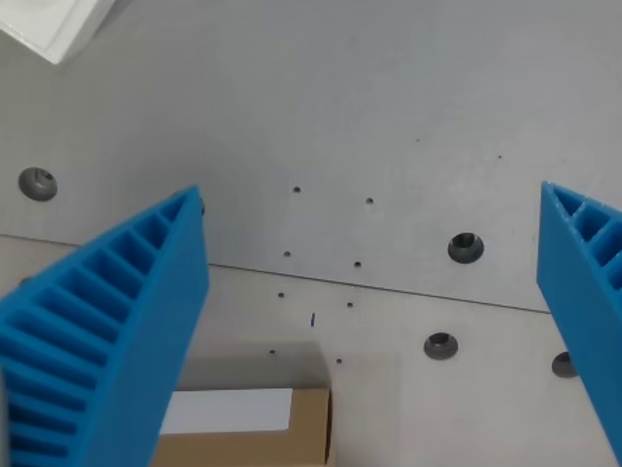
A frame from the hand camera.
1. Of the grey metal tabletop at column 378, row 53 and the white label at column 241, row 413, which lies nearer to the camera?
The grey metal tabletop.
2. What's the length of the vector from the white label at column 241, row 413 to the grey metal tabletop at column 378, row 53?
Approx. 0.199 m.
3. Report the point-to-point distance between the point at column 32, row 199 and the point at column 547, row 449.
Approx. 0.308 m.
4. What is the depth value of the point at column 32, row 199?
Approx. 0.423 m.
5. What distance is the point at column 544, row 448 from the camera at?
Approx. 0.480 m.
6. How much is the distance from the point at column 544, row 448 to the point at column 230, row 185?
Approx. 0.234 m.
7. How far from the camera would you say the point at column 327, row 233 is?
Approx. 0.423 m.
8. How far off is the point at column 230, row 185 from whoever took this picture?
Approx. 0.413 m.
